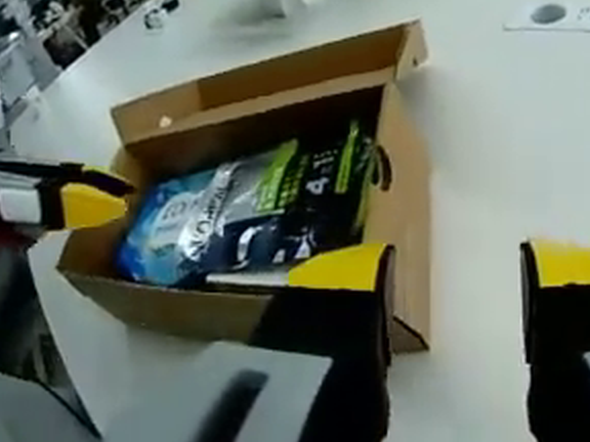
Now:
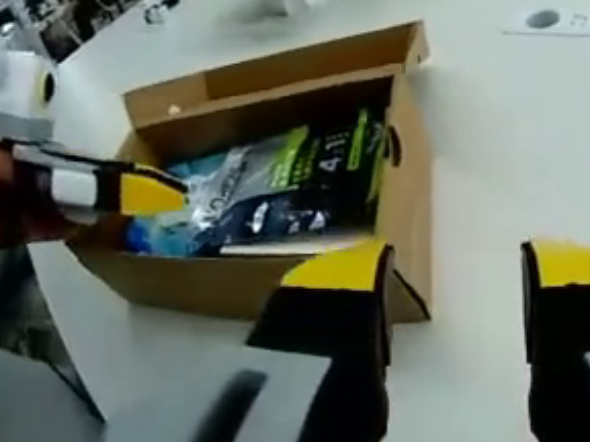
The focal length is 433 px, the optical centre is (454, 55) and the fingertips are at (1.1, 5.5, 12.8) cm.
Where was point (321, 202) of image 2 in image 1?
[307, 227]
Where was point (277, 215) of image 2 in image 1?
[262, 242]
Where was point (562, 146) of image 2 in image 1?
[569, 152]
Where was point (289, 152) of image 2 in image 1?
[277, 170]
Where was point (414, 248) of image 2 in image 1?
[407, 277]
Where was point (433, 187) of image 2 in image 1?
[431, 198]
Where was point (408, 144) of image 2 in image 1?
[398, 164]
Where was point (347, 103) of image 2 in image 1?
[338, 113]
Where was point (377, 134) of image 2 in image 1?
[367, 151]
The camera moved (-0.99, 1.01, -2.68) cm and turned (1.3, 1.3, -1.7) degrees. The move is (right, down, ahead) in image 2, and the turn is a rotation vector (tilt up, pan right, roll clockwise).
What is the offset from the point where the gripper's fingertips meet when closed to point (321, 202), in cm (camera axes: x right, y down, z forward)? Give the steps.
Same point in image 1: (307, 227)
Lens distortion: too large to triangulate
Depth by eye ≈ 24.0 cm
Right of the camera ≈ -7.9 cm
Down from the camera ≈ 8.8 cm
From the fingertips = (right, down, depth) - fingertips = (-7.9, 8.8, 24.0) - (1.1, 5.5, 12.8) = (-9.0, 3.3, 11.2) cm
Between the fingers? no
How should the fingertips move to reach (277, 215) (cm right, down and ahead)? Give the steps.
Same point in image 1: (262, 242)
Lens distortion: too large to triangulate
Depth by eye ≈ 23.9 cm
Right of the camera ≈ -10.9 cm
Down from the camera ≈ 9.9 cm
From the fingertips = (right, down, depth) - fingertips = (-10.9, 9.9, 23.9) - (1.1, 5.5, 12.8) = (-12.0, 4.4, 11.1) cm
Between the fingers? no
